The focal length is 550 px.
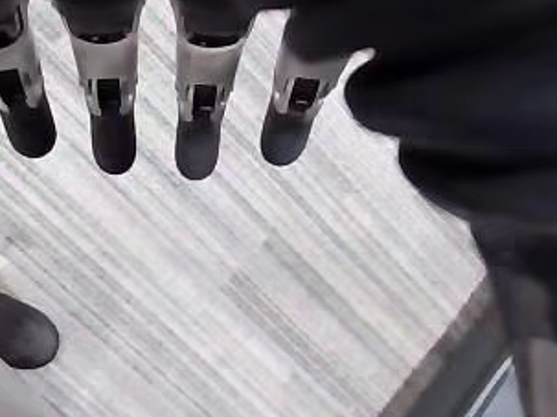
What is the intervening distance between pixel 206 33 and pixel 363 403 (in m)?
0.619

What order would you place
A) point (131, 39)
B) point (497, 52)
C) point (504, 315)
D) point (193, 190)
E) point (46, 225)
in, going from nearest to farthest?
point (497, 52)
point (504, 315)
point (131, 39)
point (46, 225)
point (193, 190)

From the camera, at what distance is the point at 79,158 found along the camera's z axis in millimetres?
573

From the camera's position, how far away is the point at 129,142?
17.3 cm

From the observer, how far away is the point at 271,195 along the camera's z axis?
0.662m

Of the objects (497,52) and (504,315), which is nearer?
(497,52)

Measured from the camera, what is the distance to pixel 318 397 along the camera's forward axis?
2.129 ft

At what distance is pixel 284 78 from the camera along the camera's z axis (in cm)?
14.2

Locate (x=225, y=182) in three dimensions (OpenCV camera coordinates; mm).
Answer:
(-60, -28, 640)

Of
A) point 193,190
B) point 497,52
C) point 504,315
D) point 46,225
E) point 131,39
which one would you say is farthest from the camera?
point 193,190

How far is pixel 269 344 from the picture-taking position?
63.4 cm

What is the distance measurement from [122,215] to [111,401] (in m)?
0.199

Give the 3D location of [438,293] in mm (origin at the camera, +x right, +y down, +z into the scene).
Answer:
(197, 109, 740)

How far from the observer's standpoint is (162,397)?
1.876 feet

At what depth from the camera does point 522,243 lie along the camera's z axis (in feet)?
0.228

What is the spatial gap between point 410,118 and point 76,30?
0.287ft

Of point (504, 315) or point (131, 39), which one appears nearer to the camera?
point (504, 315)

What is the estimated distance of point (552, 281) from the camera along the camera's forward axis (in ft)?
0.232

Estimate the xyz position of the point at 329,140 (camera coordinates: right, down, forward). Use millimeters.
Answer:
(58, -77, 705)

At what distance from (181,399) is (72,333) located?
139mm

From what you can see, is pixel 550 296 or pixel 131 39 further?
pixel 131 39

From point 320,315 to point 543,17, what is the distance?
0.628 metres

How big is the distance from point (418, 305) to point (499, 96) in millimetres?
694
